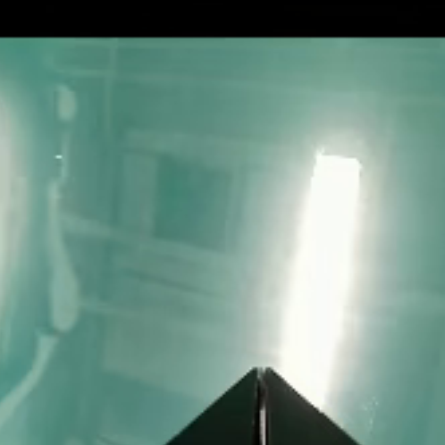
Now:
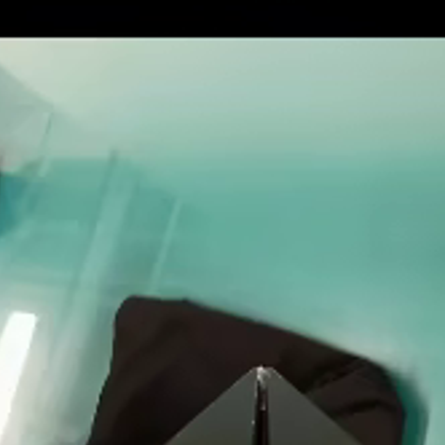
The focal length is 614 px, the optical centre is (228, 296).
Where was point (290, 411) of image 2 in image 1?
on the gripper
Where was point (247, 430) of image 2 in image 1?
on the gripper
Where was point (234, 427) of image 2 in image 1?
on the gripper
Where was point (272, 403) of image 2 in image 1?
on the gripper
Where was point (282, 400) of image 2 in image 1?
on the gripper
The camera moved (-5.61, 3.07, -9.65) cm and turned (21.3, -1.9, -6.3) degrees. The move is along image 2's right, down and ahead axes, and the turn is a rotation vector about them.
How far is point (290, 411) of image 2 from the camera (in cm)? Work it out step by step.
Same point in image 1: it moves with the camera, so can't triangulate
Estimated depth ≈ 13.6 cm
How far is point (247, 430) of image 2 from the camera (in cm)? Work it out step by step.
Same point in image 1: it moves with the camera, so can't triangulate
Estimated depth ≈ 12.7 cm
